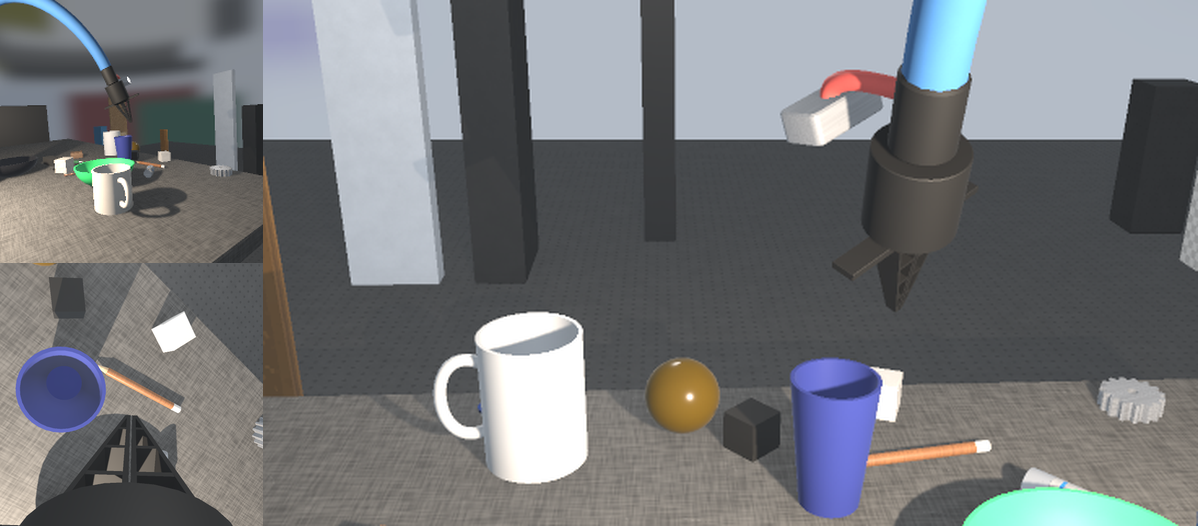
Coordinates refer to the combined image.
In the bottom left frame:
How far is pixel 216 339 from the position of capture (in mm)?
337

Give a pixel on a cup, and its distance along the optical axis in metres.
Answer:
[60, 389], 0.279 metres

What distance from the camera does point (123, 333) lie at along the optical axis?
297mm

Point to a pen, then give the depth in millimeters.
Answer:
(140, 389), 301 millimeters

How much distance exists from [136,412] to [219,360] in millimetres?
153

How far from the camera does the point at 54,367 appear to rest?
26.6cm

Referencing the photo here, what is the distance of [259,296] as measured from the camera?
1.251m

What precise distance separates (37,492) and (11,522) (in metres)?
0.048

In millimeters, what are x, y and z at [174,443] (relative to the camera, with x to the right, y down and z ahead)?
(64, 73, 336)

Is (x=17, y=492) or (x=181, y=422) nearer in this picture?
(x=17, y=492)

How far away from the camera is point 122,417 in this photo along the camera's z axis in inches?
12.17

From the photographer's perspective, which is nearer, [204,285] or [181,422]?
[181,422]

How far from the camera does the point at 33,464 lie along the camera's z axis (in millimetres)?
283

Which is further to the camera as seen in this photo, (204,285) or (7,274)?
(204,285)

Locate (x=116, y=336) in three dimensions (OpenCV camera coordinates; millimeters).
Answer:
(-19, -76, 295)

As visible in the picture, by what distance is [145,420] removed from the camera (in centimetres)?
31.9

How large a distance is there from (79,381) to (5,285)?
13.6 centimetres

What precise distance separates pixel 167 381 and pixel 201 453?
0.420 feet

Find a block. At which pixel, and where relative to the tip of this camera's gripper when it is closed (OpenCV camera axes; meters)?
(67, 298), offset (-0.069, -0.121, 0.099)

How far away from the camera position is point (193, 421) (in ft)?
1.120
